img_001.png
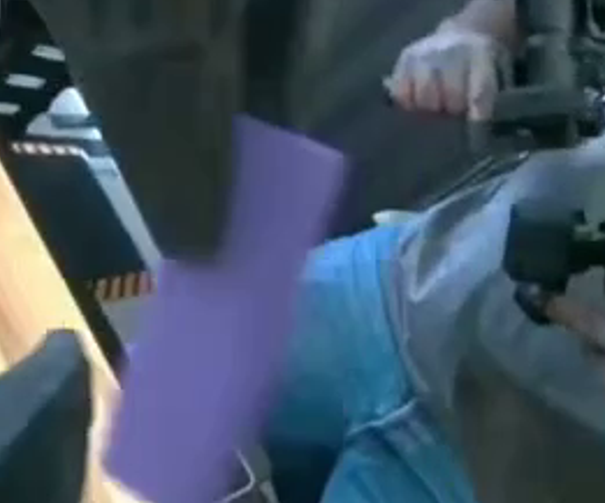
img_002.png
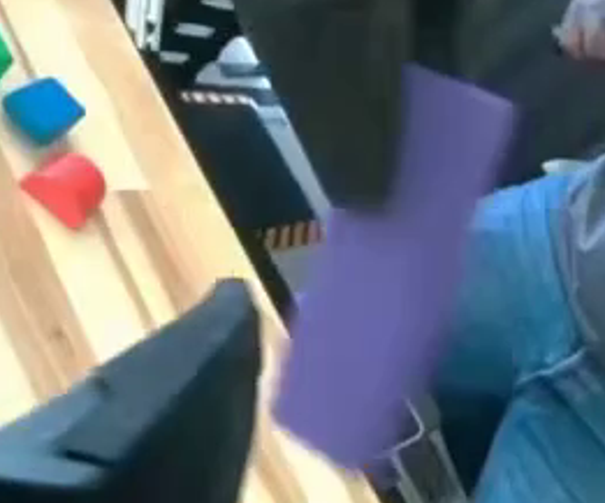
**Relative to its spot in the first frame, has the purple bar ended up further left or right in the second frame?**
right

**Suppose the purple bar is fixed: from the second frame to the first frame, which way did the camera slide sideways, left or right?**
right

